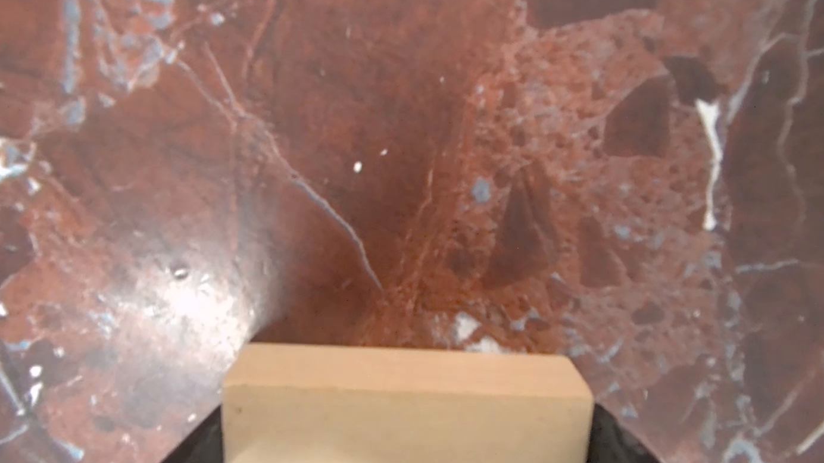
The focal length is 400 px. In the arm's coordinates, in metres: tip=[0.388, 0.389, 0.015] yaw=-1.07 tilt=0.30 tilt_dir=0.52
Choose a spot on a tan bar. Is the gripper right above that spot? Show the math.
Tan bar: at (403, 425)
Spot straight below the gripper: (400, 411)
Offset right in the picture ≈ 0.001 m
Offset up in the picture ≈ 0.008 m (measured parallel to the ground, though from here the point appears below the landing spot)
Picture right, in the arm's axes = (cos(yaw), sin(yaw)) = (cos(-1.07), sin(-1.07)) = (0.480, -0.877)
Picture up, in the arm's axes = (-sin(yaw), cos(yaw)) = (0.877, 0.480)
Move = offset right * picture right + offset up * picture up = 0.001 * (0.480, -0.877) + 0.008 * (0.877, 0.480) = (0.007, 0.003) m
Target = tip + move = (0.388, 0.389) + (0.007, 0.003) = (0.395, 0.392) m
Length of the move = sqrt(0.007^2 + 0.003^2) = 0.008 m
Lined up (within 0.02 m)? 0.008 < 0.02, so yes
